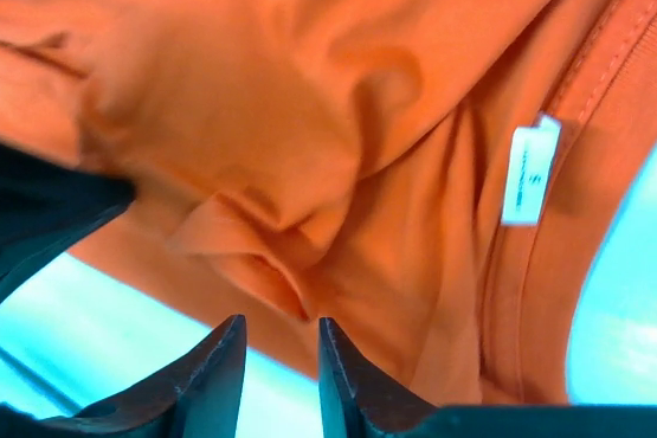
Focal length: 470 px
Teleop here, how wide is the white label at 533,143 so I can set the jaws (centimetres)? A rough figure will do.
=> 1 centimetre
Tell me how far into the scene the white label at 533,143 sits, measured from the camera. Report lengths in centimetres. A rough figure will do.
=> 12 centimetres
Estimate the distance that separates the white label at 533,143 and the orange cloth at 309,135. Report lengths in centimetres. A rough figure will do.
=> 7 centimetres
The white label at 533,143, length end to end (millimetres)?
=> 31 millimetres
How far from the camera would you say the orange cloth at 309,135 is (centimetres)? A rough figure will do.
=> 17 centimetres
